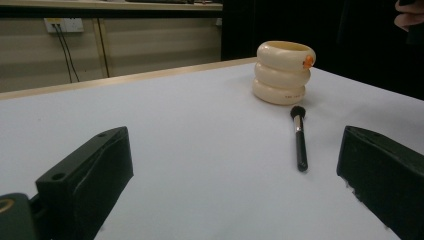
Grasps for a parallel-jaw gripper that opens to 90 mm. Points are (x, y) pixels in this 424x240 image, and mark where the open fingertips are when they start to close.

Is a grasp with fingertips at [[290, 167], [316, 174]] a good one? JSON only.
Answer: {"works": false, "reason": "off_balance"}

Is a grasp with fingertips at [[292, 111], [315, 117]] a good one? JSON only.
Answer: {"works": false, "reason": "slips"}

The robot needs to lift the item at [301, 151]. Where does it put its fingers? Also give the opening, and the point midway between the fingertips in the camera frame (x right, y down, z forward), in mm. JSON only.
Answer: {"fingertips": [[286, 134], [310, 139]], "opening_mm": 33, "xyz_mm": [124, 24, 310]}

